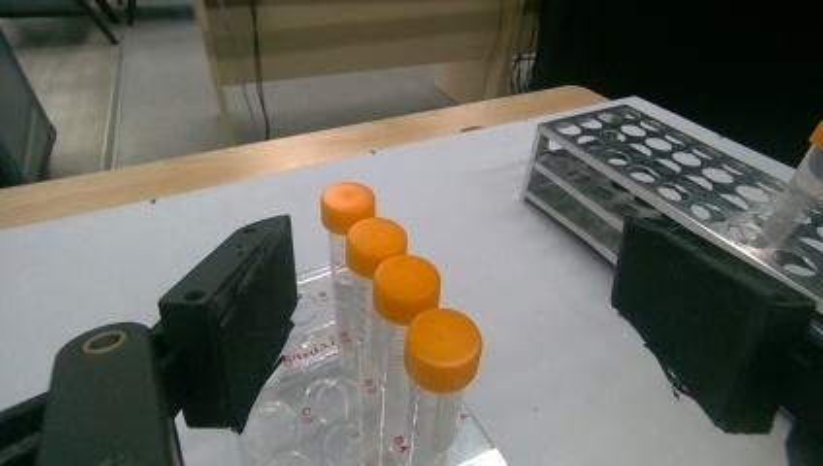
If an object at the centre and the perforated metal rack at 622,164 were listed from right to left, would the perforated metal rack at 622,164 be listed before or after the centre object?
before
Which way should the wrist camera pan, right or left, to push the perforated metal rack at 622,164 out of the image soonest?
left
